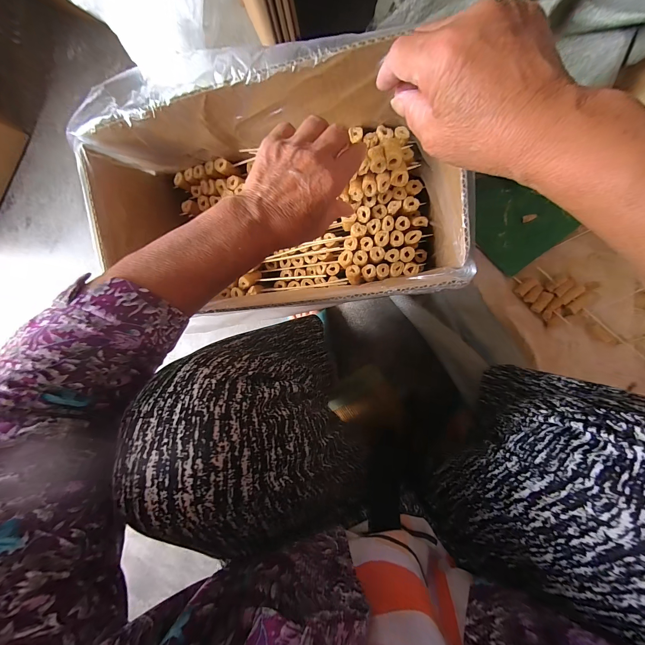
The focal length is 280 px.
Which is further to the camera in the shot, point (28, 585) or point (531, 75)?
point (531, 75)

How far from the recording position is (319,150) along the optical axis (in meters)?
0.244

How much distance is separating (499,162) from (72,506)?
1.028 ft

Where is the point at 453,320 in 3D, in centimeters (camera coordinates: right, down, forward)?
(24.8, -0.3, 52.7)

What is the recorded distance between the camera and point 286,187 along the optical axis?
0.789 feet

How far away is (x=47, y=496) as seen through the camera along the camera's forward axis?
146 mm

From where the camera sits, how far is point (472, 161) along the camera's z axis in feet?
0.581

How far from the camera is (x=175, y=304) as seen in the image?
0.688 ft

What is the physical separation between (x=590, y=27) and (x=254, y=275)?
0.510 meters

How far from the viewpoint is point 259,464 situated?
0.186 metres

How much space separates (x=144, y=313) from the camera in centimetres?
19.7

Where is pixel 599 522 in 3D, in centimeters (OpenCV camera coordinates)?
(16.2, 11.7, 16.4)

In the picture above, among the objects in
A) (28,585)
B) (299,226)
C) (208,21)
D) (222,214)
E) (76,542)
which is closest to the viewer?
(28,585)

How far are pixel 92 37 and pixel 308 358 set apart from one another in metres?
0.899

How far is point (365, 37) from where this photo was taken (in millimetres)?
231

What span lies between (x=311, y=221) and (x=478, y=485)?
0.281 m

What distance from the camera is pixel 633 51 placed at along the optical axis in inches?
13.31

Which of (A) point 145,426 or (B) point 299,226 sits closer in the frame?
(A) point 145,426

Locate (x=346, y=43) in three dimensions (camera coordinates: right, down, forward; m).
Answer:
(0.021, -0.235, 0.235)

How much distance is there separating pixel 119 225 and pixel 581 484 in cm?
48.8

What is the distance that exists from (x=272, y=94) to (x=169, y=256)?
0.203m

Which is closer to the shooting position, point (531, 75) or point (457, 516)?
point (531, 75)

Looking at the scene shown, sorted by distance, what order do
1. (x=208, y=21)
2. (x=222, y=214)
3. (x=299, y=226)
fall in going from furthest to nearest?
(x=208, y=21) → (x=299, y=226) → (x=222, y=214)
